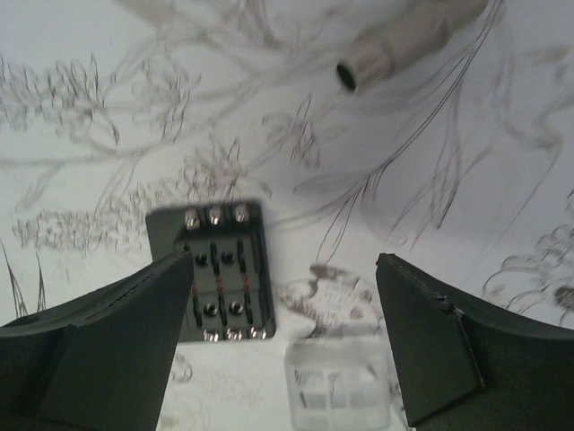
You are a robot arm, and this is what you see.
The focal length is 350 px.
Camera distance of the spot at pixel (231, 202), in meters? Around 0.210m.
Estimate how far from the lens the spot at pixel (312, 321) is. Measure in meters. Around 0.217m.
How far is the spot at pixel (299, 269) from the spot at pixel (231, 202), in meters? Around 0.057m.
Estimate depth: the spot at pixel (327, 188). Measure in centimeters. Around 20.2cm.
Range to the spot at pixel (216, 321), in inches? Around 8.3in.
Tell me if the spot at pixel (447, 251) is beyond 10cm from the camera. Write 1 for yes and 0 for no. 1
